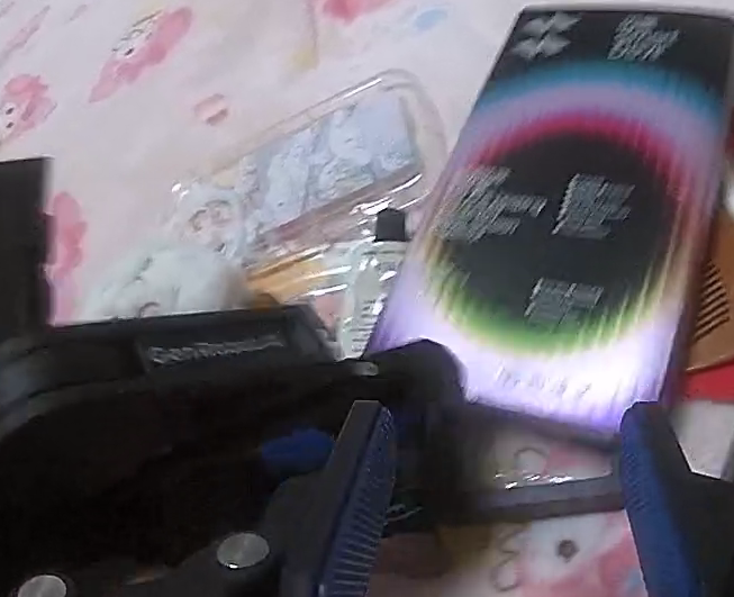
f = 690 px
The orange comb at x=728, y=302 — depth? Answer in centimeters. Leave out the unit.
20.7
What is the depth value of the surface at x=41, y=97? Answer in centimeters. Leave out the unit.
49.5
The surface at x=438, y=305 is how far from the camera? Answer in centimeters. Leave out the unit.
24.1
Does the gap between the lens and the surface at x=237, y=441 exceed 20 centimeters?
No
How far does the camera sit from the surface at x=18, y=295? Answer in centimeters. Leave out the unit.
14.7
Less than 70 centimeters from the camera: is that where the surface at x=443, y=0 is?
Yes
